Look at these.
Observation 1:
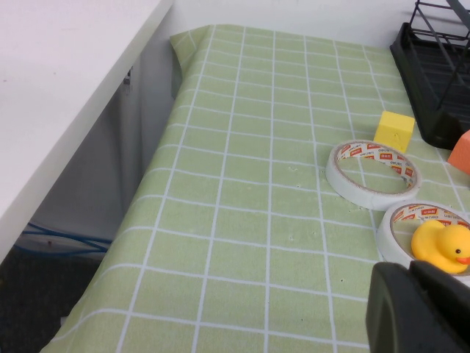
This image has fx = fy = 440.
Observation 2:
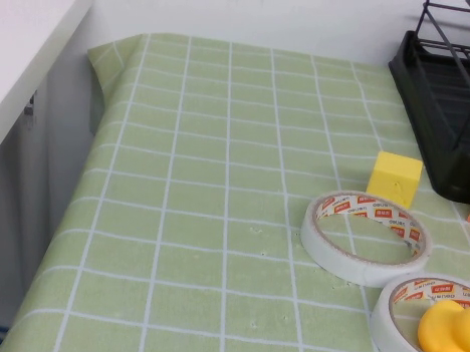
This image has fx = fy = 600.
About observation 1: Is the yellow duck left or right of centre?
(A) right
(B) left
(A)
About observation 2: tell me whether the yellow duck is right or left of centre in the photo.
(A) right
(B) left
(A)
